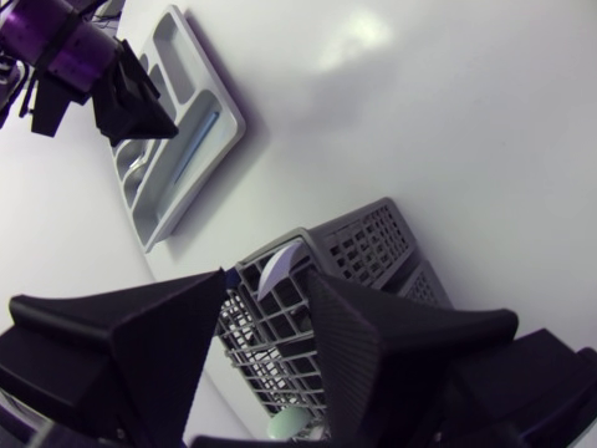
In this image, the depth of the spoon at (280,259) is roughly 13.4 cm.
Of point (287,337) and point (121,146), the one farther from the camera is point (121,146).
From where the picture was taken, point (365,264) is about 15.9 cm away.
Between point (498,111) and point (419,118), the greater distance from the camera belongs to point (419,118).
